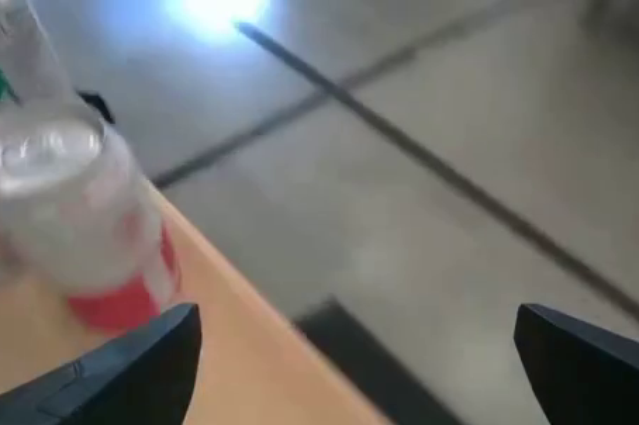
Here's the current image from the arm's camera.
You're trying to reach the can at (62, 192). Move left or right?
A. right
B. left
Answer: B.
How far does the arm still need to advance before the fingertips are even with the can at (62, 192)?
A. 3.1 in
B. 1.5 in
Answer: A.
